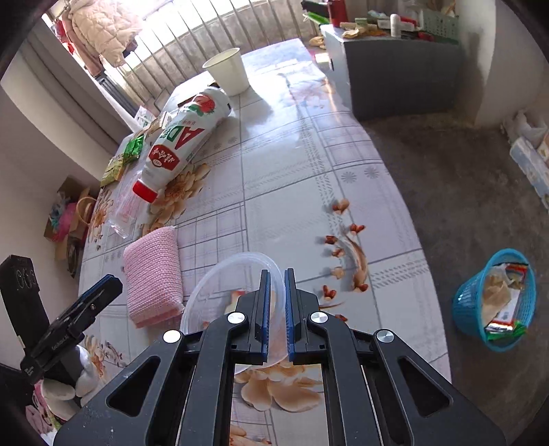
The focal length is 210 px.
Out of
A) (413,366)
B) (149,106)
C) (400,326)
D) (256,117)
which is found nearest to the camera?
(413,366)

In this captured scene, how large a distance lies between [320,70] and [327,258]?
34.4 cm

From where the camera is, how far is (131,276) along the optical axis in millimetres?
195

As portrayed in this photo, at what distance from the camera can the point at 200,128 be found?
0.260 m

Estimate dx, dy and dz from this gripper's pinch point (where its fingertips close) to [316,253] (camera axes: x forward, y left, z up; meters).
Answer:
(0.046, -0.029, 0.013)

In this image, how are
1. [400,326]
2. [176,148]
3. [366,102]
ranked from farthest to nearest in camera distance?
1. [366,102]
2. [176,148]
3. [400,326]

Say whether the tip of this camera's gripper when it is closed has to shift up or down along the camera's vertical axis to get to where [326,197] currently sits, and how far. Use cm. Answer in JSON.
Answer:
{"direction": "up", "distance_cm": 6.3}

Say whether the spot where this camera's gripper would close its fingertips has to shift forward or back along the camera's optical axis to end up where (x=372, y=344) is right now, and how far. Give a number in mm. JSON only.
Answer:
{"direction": "back", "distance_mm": 65}

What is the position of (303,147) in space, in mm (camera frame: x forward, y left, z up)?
(228, -27, 89)

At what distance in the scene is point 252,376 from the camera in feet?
0.482

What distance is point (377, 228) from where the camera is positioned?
167mm

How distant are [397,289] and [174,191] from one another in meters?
0.293

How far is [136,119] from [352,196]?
1.505 meters

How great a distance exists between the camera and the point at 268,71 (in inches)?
14.22

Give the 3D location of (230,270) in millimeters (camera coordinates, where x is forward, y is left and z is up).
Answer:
(196, 48, -43)

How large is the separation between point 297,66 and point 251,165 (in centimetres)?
27.6

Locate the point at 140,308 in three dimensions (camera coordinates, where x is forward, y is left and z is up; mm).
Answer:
(175, 148, -88)

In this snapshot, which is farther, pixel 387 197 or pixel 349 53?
pixel 349 53

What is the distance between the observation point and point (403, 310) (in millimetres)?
134

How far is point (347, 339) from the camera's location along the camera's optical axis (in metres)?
0.064

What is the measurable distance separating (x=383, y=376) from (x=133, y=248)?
0.868 ft

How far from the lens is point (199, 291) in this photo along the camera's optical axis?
18.9cm

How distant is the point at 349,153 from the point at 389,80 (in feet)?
2.416

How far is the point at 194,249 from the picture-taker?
0.220 metres

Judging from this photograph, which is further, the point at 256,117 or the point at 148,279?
the point at 256,117

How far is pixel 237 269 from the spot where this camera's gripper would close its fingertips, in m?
0.077
